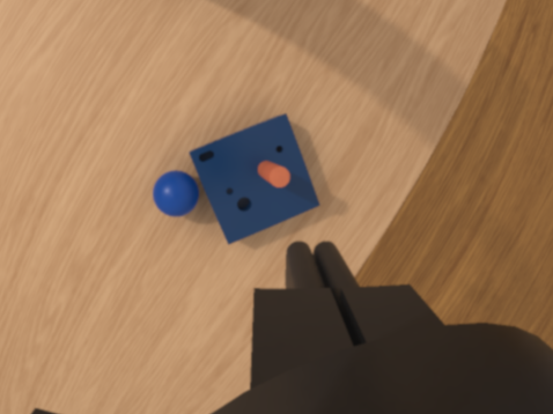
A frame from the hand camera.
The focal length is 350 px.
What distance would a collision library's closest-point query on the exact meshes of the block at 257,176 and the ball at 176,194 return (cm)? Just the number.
0.5
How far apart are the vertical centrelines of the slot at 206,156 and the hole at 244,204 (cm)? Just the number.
5.5
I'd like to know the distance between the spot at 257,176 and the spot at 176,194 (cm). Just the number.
7.3
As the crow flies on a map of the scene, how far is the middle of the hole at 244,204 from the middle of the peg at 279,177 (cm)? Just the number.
3.7
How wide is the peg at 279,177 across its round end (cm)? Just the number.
1.6
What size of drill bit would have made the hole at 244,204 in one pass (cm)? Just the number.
1.3
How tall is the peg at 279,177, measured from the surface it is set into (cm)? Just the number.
5.7
